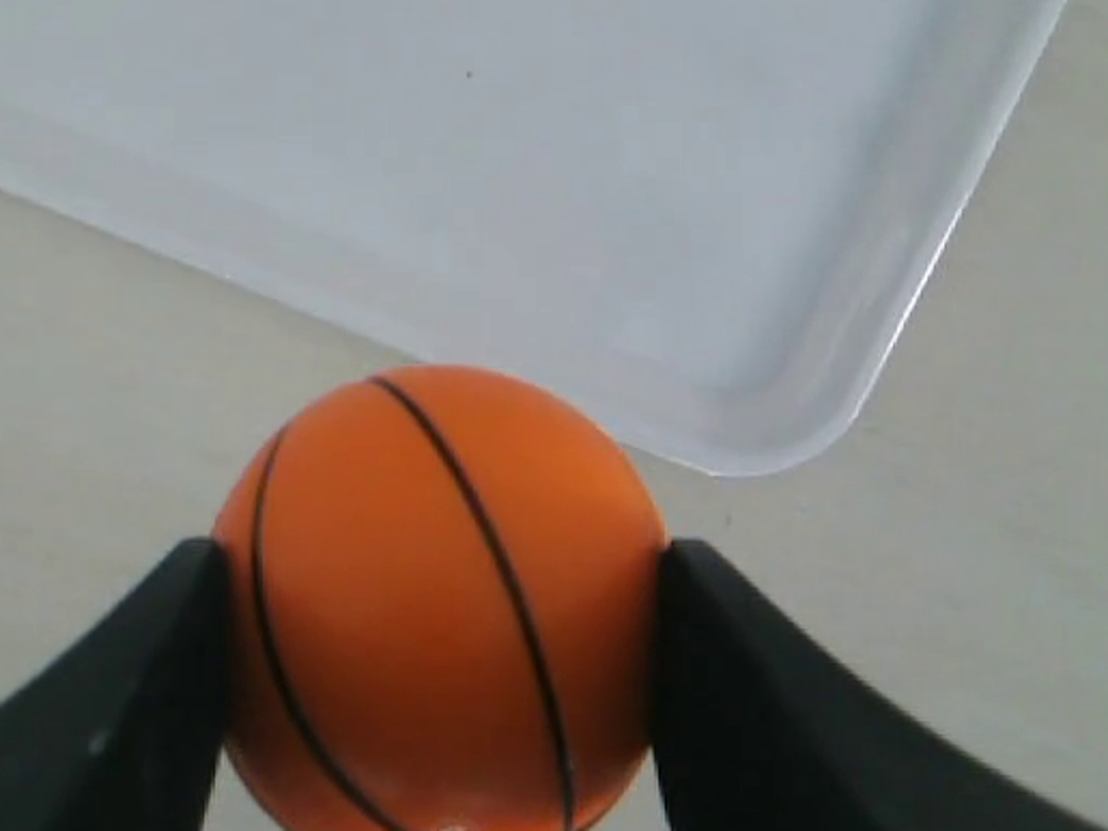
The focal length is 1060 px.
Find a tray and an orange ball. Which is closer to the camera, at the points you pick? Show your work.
Tray: pixel (633, 138), depth ~ 25.6 cm
Orange ball: pixel (442, 541), depth ~ 10.5 cm
Comparison: 10.5 < 25.6
Answer: orange ball
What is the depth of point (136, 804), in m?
0.085
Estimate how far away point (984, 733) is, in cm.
27.4
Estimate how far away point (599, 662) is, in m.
0.106
